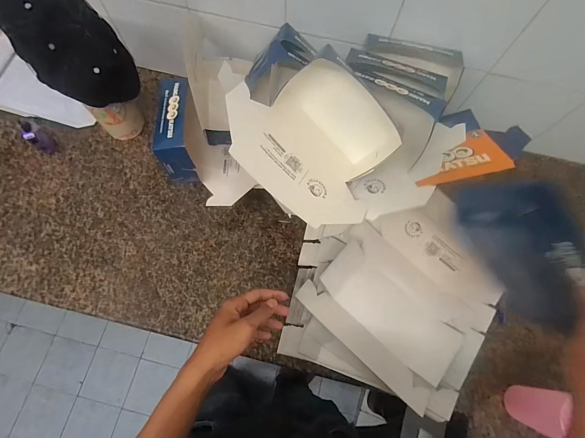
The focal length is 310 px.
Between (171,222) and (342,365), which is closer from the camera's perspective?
(342,365)

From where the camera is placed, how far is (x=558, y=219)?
29.35 inches

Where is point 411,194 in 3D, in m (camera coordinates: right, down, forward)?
(0.199, -0.042, 0.519)

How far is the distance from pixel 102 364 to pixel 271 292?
131.7 cm

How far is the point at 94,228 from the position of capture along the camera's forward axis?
67.9 cm

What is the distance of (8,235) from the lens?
0.665 m

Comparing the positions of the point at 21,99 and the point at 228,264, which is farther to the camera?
the point at 21,99

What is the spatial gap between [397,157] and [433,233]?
0.180 meters

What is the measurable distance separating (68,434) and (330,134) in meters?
1.524

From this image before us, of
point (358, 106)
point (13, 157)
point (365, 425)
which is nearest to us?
point (358, 106)

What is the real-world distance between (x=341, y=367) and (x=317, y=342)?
0.061 meters

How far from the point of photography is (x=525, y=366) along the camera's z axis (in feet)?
2.027

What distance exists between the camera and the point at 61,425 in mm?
1306

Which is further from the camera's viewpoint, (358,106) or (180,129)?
(180,129)

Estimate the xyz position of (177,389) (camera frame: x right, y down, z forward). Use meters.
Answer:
(-0.135, 0.199, 0.364)

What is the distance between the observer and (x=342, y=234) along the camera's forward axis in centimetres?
65.4

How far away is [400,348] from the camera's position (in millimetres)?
565

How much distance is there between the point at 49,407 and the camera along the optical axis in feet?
4.316

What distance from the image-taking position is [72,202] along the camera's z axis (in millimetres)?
693

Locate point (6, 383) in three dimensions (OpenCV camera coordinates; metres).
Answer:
(-1.220, 0.703, 1.330)

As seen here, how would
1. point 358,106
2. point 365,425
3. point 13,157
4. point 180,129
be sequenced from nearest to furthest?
point 358,106
point 180,129
point 13,157
point 365,425

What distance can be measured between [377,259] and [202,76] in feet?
1.835

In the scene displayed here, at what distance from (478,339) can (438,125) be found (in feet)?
1.342
